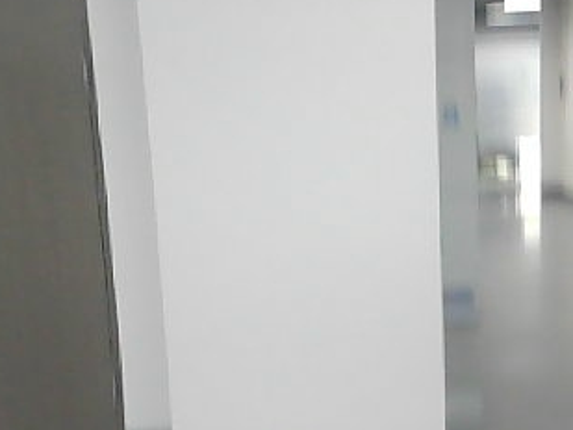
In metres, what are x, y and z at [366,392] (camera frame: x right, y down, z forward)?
(0.281, 0.629, 3.207)

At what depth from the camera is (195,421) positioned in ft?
10.798

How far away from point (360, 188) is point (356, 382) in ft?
2.271

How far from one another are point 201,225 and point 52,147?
689 mm

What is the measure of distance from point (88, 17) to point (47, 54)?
205 mm

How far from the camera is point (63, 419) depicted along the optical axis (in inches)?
141.91

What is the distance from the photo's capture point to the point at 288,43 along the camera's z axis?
311.1 centimetres

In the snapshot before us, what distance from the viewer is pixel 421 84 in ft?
10.044

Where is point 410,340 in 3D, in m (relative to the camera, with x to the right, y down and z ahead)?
(0.435, 0.441, 3.172)

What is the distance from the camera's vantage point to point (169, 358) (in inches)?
129.24

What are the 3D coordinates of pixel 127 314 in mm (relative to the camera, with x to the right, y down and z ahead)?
(-599, 379, 3536)

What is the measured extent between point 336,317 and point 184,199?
2.188 feet

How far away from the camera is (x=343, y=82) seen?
3.098 meters

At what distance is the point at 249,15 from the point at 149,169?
0.716 metres

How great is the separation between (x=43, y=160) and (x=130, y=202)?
0.351 m

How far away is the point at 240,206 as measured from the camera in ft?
10.480

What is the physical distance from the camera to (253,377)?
3251 mm

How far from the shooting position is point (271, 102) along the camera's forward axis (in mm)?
3139
